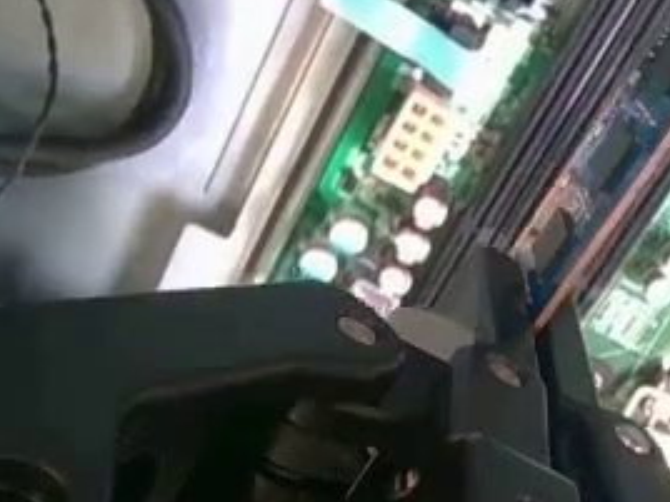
Is point [363, 133] more than 20 inches from where the picture was taken?
Answer:
no
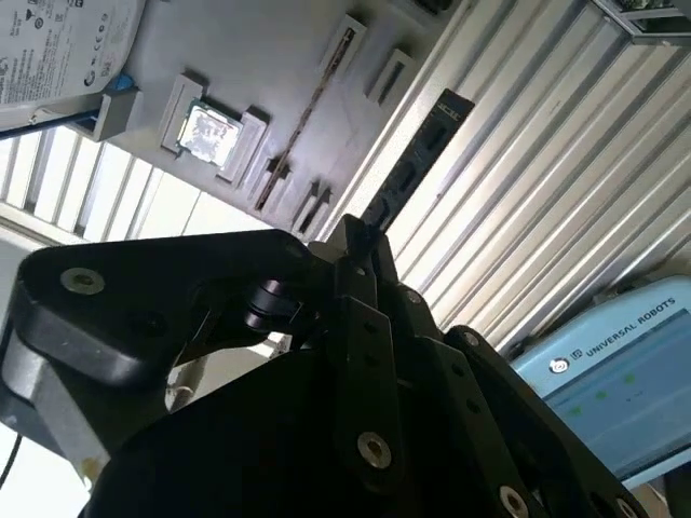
Is point [43, 257] more than 1.5 inches from where the picture was taken?
Answer:
yes
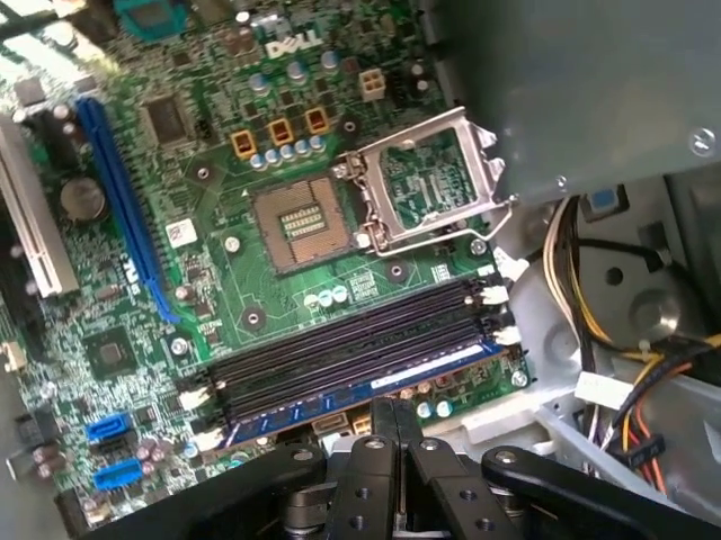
Is point [265, 150] more than 14 inches from where the picture was taken?
Answer:
no
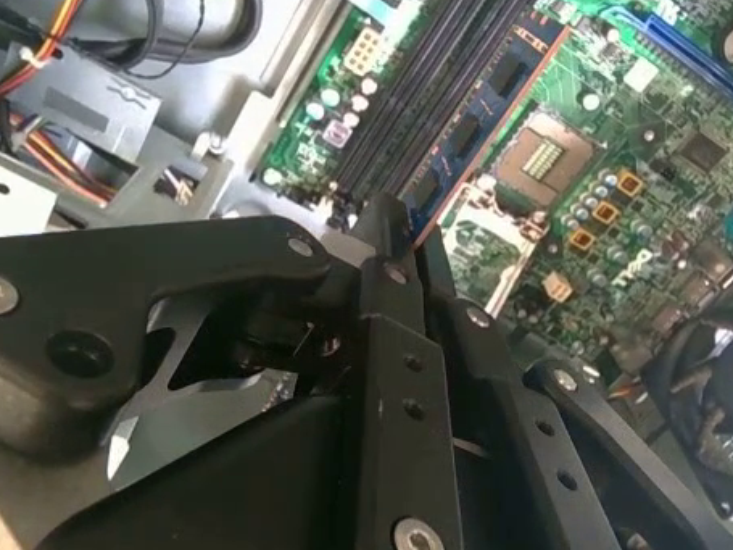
Is point [329, 542] more than 1.3 inches from where the picture was taken?
Answer:
yes
